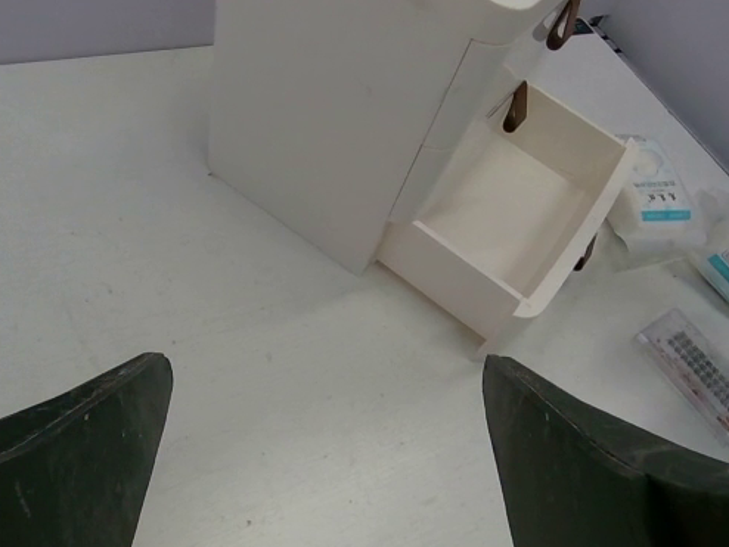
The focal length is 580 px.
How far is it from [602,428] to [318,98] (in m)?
0.33

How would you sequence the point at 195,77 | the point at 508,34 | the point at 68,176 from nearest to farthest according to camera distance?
1. the point at 508,34
2. the point at 68,176
3. the point at 195,77

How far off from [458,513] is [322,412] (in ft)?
0.39

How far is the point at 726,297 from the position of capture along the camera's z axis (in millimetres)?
569

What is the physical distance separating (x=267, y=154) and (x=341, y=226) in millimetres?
79

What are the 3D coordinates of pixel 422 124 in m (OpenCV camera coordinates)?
(0.035, -0.088, 0.352)

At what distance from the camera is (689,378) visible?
517 millimetres

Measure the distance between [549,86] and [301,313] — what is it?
17.98 inches

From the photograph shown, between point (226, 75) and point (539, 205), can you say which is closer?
point (226, 75)

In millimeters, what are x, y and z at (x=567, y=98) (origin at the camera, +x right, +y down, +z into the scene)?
(243, -210, 712)

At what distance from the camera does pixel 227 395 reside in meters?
0.40

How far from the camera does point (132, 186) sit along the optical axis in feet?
1.58

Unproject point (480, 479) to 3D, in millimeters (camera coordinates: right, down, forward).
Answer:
(84, 150, 415)

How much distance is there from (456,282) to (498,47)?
0.18m

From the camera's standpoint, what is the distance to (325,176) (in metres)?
0.43

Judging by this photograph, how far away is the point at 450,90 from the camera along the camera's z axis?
1.081 ft

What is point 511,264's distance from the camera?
0.54 m

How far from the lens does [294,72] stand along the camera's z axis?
38.0 centimetres

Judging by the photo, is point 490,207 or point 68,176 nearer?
point 68,176

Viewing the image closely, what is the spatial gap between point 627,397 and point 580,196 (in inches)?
8.74

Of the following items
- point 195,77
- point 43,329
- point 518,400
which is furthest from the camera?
point 195,77

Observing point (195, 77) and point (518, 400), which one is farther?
point (195, 77)

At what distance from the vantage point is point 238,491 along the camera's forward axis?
1.206ft
